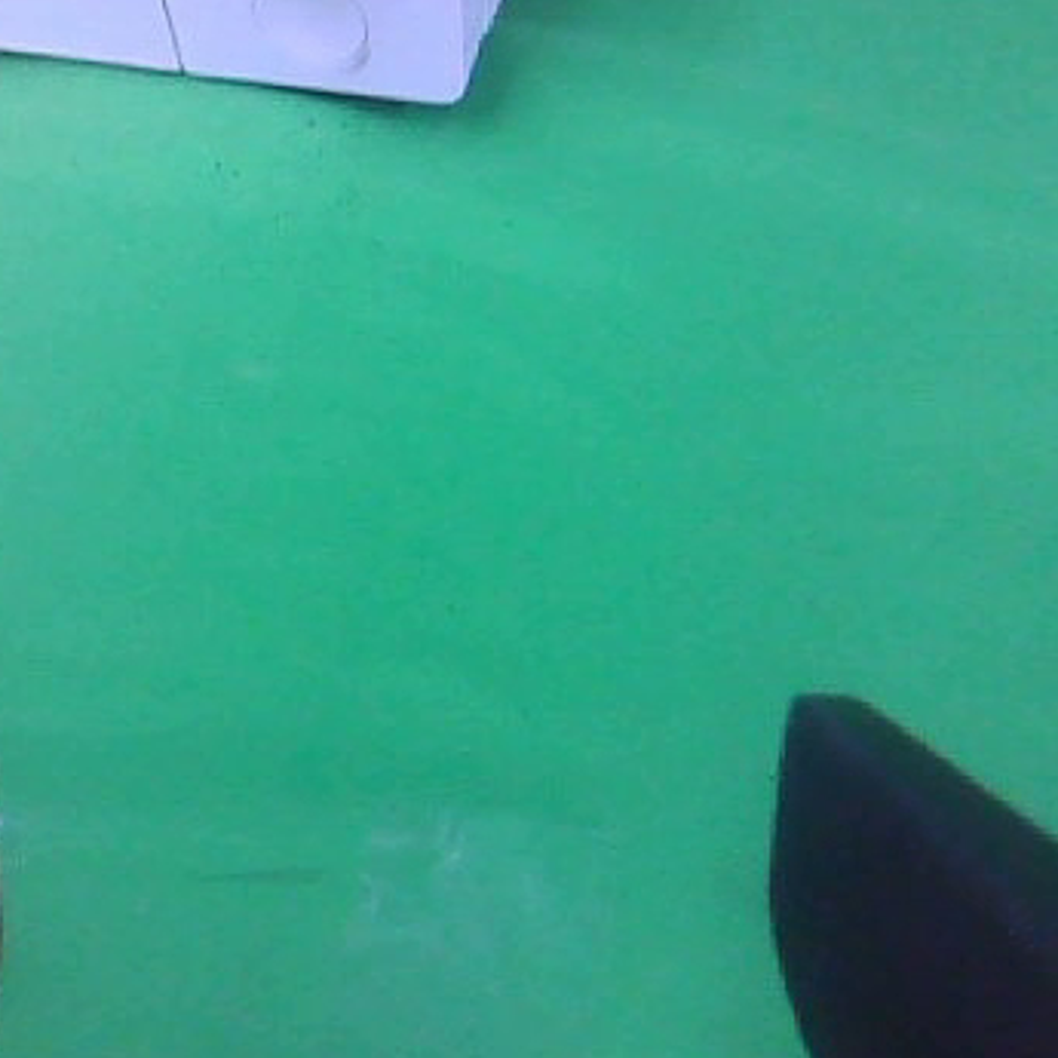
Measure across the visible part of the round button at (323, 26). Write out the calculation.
True size ~ 3.3 cm
Edge pixels: (259, 26), (366, 26)
Size in the image = 366 - 259 = 107 px
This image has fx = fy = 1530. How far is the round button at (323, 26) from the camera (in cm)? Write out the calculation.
Distance = focal length * true size / size in the image = 1530 * 3.3 / 107 = 47.2 cm
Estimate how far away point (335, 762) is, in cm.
38.8
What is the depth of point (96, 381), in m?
0.45
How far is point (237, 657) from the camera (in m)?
0.40
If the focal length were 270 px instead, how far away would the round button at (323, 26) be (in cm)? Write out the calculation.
Distance = focal length * true size / size in the image = 270 * 3.3 / 107 = 8.3 cm
